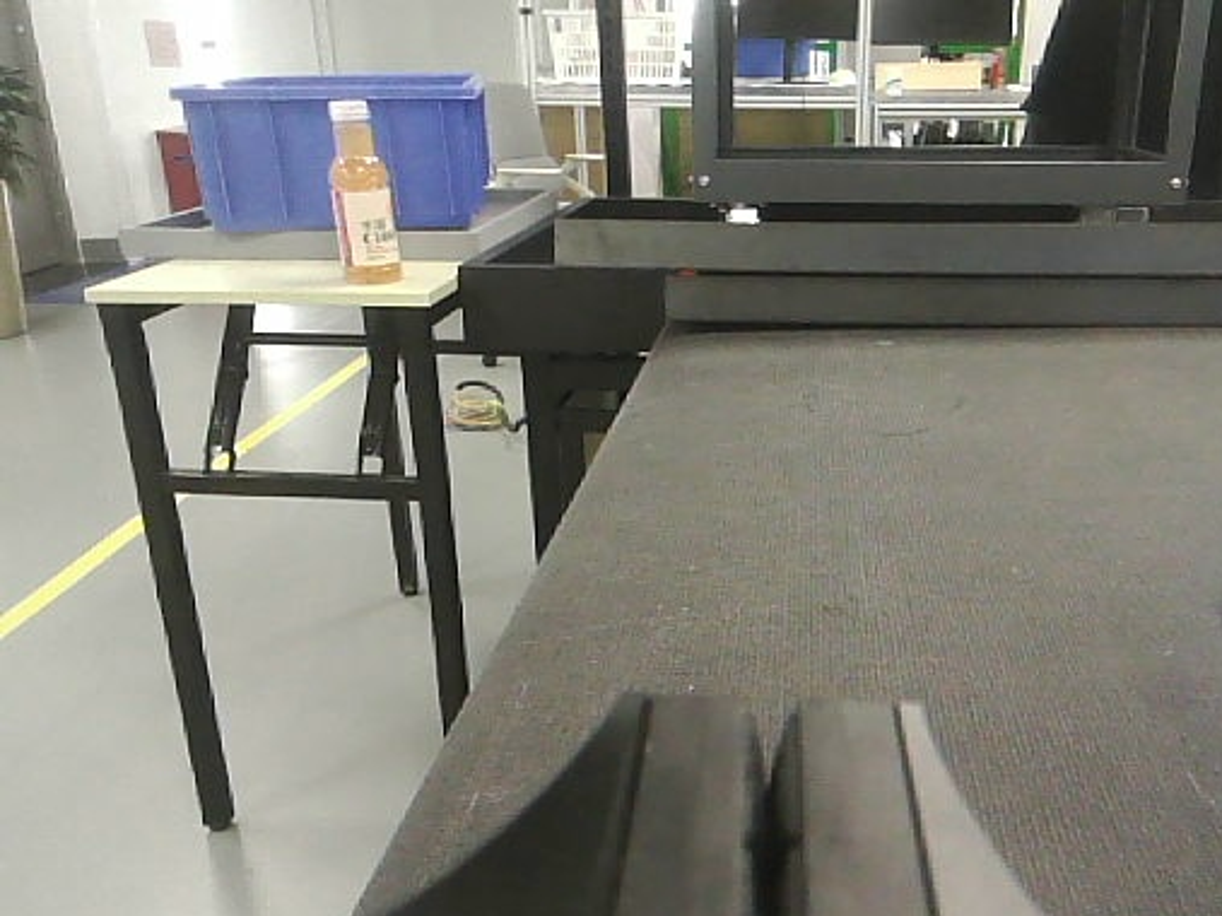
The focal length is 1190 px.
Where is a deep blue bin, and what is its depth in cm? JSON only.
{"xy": [271, 165], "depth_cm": 128.4}
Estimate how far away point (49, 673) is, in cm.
207.9
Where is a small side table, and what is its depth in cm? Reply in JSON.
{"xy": [263, 285], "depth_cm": 122.5}
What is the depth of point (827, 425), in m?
0.744
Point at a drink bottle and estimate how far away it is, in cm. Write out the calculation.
Pixel: (362, 194)
Edges: (348, 104), (374, 283)
Size in the image = √((374 - 348)² + (283 - 104)²) = 181 px
True size ≈ 16.7 cm
Depth = focal length × true size / size in the image = 1190 × 16.7 / 181 = 109.8 cm
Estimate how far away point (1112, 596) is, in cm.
50.5
